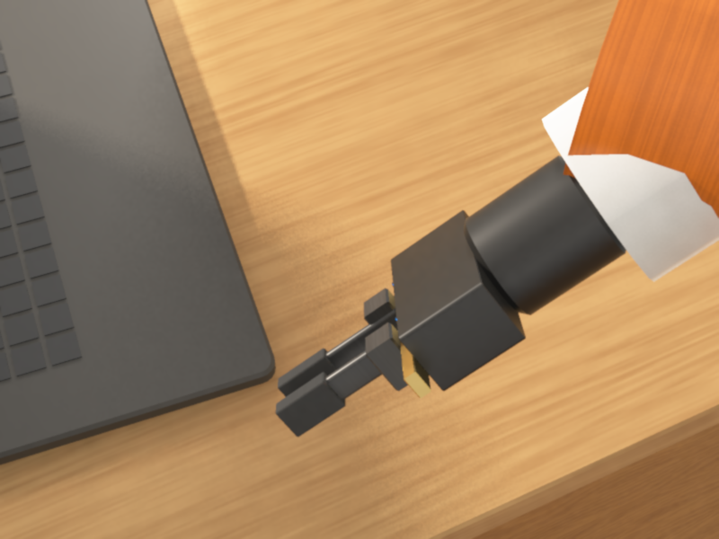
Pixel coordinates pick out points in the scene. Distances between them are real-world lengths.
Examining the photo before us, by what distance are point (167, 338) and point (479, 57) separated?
0.277m

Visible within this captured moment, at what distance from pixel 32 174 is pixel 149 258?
9.2 cm

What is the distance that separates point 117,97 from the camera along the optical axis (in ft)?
2.431

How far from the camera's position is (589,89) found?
462 millimetres

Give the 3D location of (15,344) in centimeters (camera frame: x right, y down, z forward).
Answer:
(-18.5, 4.0, 65.2)

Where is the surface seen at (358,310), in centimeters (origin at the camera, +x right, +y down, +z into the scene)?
(-0.1, 2.3, 68.0)

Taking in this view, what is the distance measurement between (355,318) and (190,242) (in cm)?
10.3

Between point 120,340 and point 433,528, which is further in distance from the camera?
point 120,340

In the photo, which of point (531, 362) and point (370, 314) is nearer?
point (370, 314)

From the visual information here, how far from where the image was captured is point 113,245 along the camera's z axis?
68.6 cm

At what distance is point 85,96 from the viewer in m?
0.741

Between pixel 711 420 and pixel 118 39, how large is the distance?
42.5 cm

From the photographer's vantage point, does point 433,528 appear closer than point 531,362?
Yes

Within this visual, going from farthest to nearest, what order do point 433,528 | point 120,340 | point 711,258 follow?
point 711,258, point 120,340, point 433,528

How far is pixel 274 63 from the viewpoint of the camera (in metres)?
0.772

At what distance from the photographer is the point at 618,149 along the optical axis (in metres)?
0.471

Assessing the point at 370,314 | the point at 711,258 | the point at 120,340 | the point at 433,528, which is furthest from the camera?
the point at 711,258

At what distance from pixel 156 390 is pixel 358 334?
143mm

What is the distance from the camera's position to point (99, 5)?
30.68 inches

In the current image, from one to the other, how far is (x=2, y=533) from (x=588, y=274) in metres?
0.321

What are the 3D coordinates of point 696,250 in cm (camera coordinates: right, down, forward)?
(13.7, -0.8, 49.6)

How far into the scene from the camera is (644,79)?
0.455 metres

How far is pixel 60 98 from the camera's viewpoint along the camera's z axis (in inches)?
29.14
